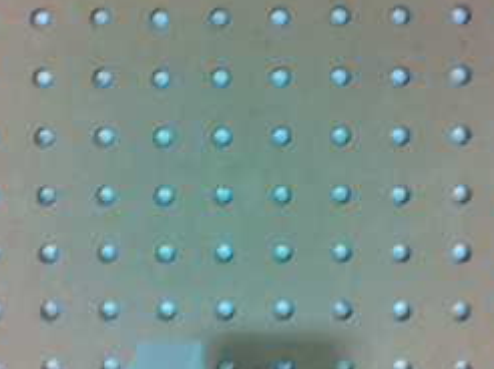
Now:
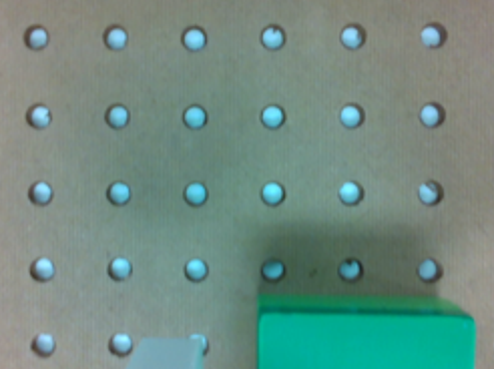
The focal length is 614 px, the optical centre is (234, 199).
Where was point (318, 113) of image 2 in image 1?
[259, 251]
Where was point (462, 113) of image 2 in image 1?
[365, 251]
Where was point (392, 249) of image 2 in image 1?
[315, 352]
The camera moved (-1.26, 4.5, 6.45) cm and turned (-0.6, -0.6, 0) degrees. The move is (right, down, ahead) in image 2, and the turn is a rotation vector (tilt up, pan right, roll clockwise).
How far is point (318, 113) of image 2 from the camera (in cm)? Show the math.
Same point in image 1: (259, 251)
Lens distortion: small
Without the rotation = (259, 251) rotated by (0.6, 0.6, 0) degrees = (265, 245)
Parallax in y = 245 - 113 = 132 px
Pixels from centre = 245 - 199 = 46 px
Depth = (focal length * move down - pixels from centre * move ahead) / parallax = (614 * 4.5 - 46 * 6.45) / 132 = (2763 - 296.7) / 132 = 2466.3 / 132 = 18.7 cm
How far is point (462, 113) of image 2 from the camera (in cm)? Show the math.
Same point in image 1: (365, 251)
Lens distortion: small
Without the rotation = (365, 251) rotated by (0.6, 0.6, 0) degrees = (372, 245)
Parallax in y = 245 - 113 = 132 px
Pixels from centre = 245 - 199 = 46 px
Depth = (focal length * move down - pixels from centre * move ahead) / parallax = (614 * 4.5 - 46 * 6.45) / 132 = (2763 - 296.7) / 132 = 2466.3 / 132 = 18.7 cm
